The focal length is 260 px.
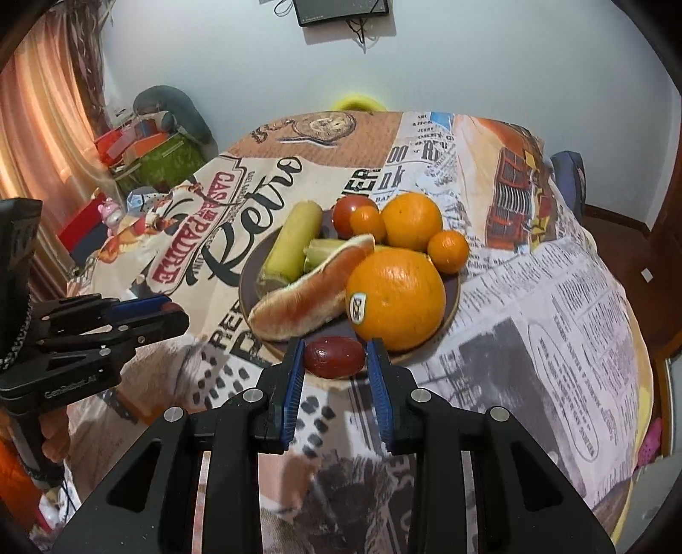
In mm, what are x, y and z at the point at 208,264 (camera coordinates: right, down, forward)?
(-147, -21, 287)

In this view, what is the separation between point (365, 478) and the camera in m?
0.13

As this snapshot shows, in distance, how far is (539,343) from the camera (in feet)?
0.53

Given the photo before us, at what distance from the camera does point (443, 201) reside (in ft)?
0.94

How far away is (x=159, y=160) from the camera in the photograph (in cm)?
110.3

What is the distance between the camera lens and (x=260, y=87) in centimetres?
105.3

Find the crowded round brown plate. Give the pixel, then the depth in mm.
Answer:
[454,298], 193 mm

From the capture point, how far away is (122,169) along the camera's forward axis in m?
1.06

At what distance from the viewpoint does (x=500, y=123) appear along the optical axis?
0.38 metres

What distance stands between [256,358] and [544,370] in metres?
0.23

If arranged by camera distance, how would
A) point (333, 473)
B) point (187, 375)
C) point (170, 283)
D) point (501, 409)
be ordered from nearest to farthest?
point (501, 409) < point (333, 473) < point (187, 375) < point (170, 283)

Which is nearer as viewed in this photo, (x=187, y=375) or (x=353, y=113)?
(x=187, y=375)

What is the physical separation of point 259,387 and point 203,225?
1.129 ft

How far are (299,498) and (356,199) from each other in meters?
0.26

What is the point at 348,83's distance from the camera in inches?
38.42

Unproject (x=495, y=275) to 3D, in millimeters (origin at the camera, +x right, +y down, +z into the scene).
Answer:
(152, -6, 212)

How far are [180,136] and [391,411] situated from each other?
5.603 ft
